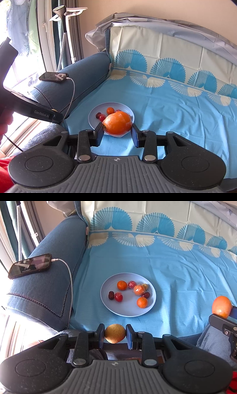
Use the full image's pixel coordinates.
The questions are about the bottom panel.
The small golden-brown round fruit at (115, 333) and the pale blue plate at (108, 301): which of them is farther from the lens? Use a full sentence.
Ranking the small golden-brown round fruit at (115, 333) and the pale blue plate at (108, 301) by depth, the farther comes out as the pale blue plate.

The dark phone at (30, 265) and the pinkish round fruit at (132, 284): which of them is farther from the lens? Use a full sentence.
Ranking the dark phone at (30, 265) and the pinkish round fruit at (132, 284) by depth, the farther comes out as the pinkish round fruit.

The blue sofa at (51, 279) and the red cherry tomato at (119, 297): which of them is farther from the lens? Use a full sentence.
Ranking the blue sofa at (51, 279) and the red cherry tomato at (119, 297) by depth, the farther comes out as the red cherry tomato.

